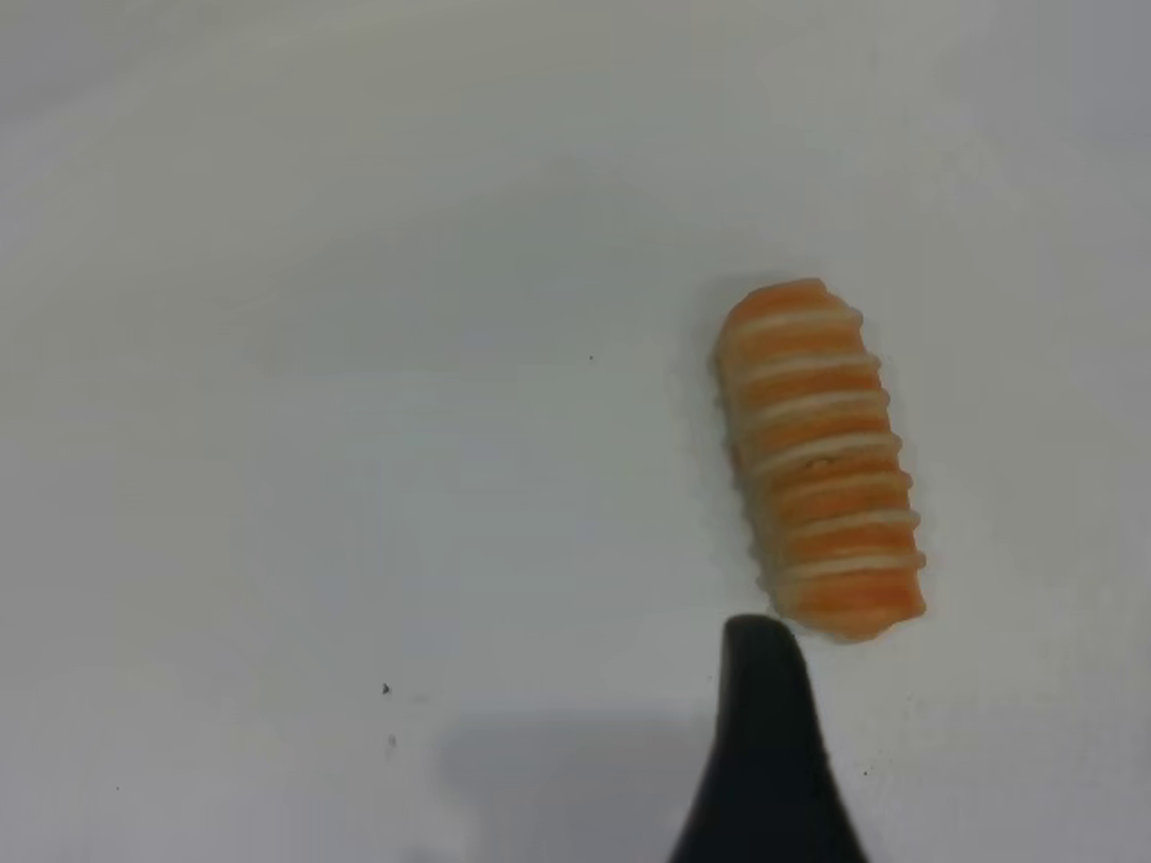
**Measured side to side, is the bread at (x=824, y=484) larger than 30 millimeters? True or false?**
True.

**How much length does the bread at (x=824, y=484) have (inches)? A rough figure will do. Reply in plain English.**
Physically, the bread at (x=824, y=484) is about 6 inches in length.

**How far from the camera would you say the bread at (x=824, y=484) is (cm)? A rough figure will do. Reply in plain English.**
The bread at (x=824, y=484) appears at a camera distance of 42 centimeters.

